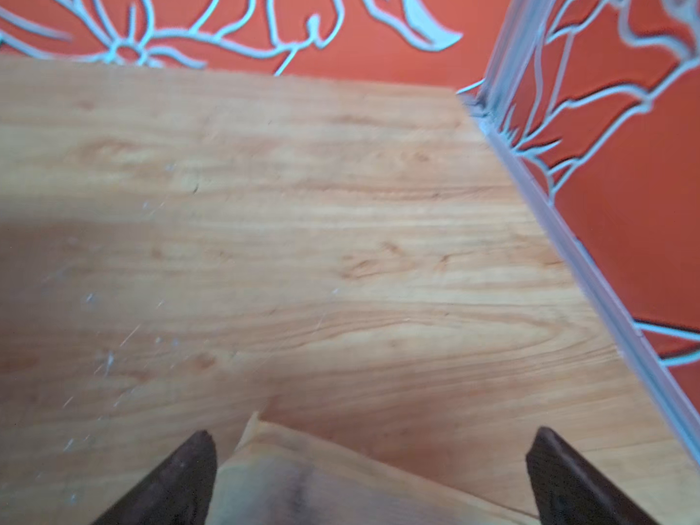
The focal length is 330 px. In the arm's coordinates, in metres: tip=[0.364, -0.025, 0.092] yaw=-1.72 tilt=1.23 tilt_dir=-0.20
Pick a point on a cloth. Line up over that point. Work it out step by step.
Cloth: pixel (321, 503)
Going straight down, the gripper lands at: (353, 502)
Offset right in the picture ~ -0.015 m
Offset up in the picture ~ -0.001 m
Picture right, in the arm's axes = (cos(yaw), sin(yaw)) = (cos(-1.72), sin(-1.72)) = (-0.149, -0.989)
Picture up, in the arm's axes = (-sin(yaw), cos(yaw)) = (0.989, -0.149)
Move = offset right * picture right + offset up * picture up = -0.015 * (-0.149, -0.989) + (-0.001) * (0.989, -0.149) = (0.001, 0.015) m
Goal = tip + move = (0.364, -0.025) + (0.001, 0.015) = (0.365, -0.010) m
Distance to move = sqrt(0.001**2 + 0.015**2) = 0.015 m
Lined up already (within 0.02 m)? 0.015 < 0.02, so yes
